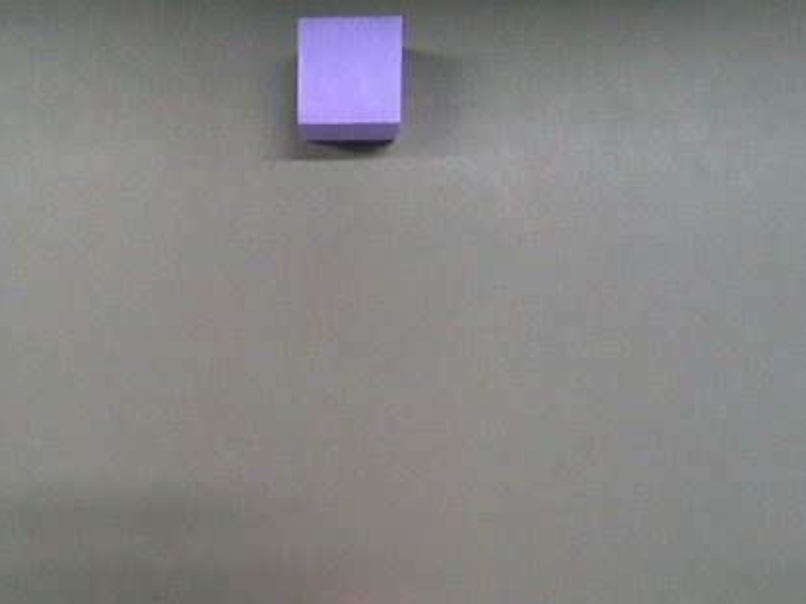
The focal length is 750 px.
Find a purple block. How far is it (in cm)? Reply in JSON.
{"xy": [352, 53], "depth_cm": 45.0}
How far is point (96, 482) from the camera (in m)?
0.55
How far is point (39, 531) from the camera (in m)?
0.56
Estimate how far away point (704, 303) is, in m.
0.50
